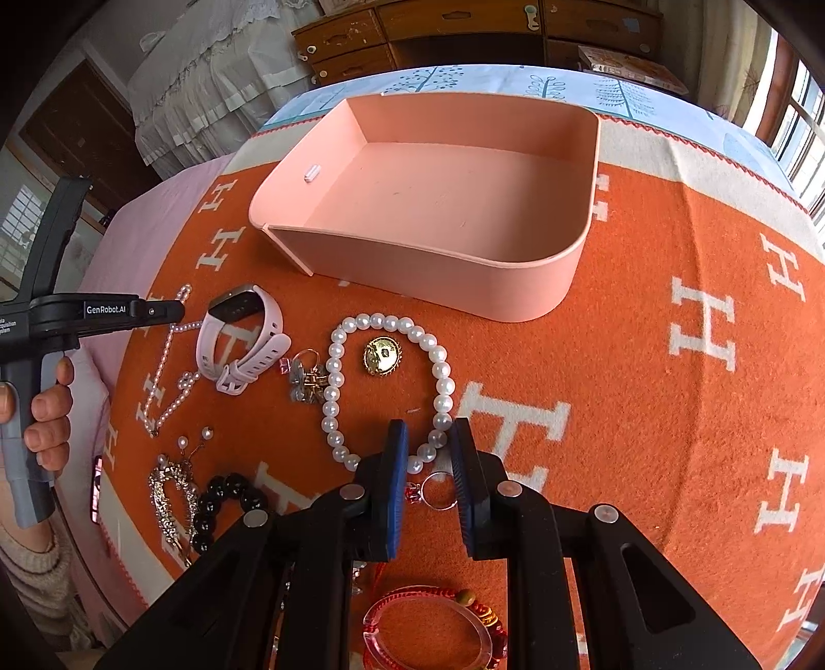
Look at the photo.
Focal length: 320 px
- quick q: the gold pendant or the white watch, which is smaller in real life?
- the gold pendant
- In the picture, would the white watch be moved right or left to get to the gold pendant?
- right
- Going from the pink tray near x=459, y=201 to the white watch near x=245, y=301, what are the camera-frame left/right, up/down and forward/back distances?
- 12.8 cm left / 5.7 cm down / 0.2 cm back
